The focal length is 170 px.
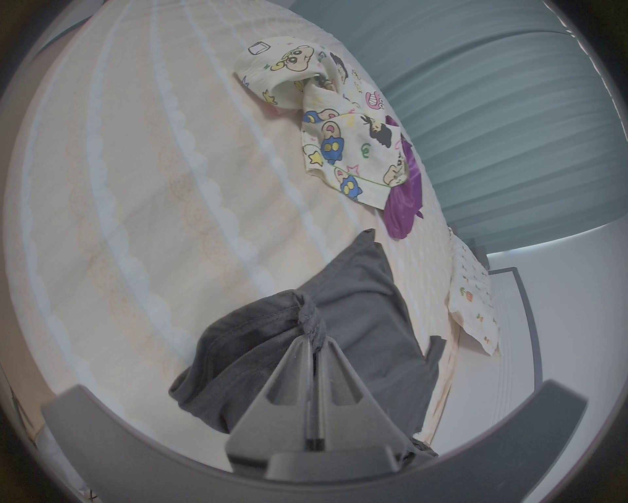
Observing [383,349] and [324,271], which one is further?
[383,349]

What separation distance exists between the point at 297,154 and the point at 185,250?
161mm

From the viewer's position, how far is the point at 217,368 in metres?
0.092

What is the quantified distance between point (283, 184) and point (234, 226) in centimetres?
7.1

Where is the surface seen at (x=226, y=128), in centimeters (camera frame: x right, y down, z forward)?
(-8.6, -12.2, 13.4)

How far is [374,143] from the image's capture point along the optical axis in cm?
21.0

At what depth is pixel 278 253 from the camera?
15.1cm

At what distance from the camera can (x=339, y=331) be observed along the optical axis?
16.7 cm

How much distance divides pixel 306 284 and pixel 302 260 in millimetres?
24

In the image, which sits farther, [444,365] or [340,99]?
[444,365]

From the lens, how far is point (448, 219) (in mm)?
1219

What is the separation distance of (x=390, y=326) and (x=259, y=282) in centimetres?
20.3

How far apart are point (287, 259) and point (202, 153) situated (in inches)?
4.80

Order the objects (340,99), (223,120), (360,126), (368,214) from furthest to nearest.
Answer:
(368,214) → (360,126) → (340,99) → (223,120)

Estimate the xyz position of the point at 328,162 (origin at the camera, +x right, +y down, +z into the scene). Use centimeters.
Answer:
(2.2, -12.6, 22.2)

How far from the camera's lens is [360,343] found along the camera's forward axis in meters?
0.188

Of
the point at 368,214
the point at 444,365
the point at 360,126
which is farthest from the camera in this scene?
the point at 444,365

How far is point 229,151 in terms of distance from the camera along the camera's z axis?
0.439 feet

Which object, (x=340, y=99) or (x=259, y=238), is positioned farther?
(x=340, y=99)

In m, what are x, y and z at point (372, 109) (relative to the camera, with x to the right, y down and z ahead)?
(0.107, -0.258, 0.243)

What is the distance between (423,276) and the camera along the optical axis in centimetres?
39.5

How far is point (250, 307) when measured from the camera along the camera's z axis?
11.5 cm

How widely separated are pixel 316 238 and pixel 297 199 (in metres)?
0.046
